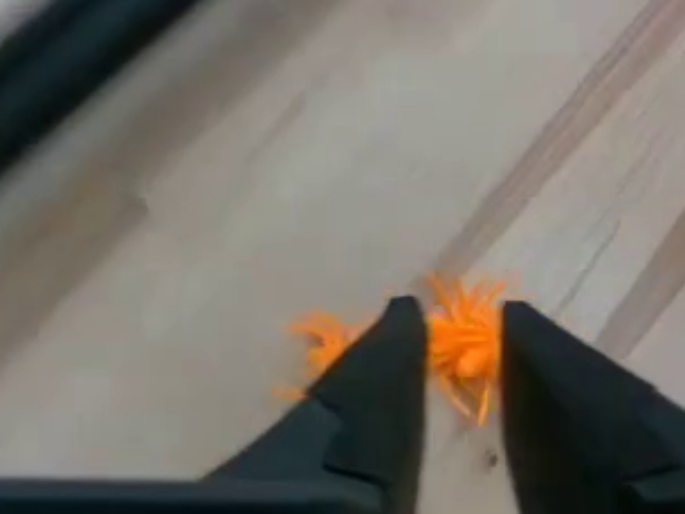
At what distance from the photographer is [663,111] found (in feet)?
0.617

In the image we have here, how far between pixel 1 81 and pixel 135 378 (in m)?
0.076

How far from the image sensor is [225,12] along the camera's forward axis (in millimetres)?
190

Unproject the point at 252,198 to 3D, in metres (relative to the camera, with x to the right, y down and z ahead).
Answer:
(-0.022, -0.015, 0.182)

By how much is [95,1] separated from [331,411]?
144 millimetres

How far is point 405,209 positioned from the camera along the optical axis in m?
0.183

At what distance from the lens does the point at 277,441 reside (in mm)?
66

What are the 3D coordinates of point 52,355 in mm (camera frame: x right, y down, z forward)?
(-67, 23, 176)

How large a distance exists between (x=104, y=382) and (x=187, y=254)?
3.5cm

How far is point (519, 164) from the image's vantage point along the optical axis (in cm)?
18.5

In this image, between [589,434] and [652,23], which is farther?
[652,23]

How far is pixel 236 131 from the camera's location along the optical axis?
0.185 metres

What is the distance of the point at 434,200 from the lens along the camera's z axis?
18.3cm

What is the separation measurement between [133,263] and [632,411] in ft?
0.446

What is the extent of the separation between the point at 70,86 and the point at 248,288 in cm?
6.4

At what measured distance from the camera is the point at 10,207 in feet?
0.593

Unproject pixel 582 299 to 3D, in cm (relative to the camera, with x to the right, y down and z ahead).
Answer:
(6.1, 1.1, 18.0)

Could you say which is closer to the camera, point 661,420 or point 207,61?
point 661,420

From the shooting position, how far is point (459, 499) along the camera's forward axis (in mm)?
172

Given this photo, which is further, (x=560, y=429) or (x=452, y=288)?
(x=452, y=288)
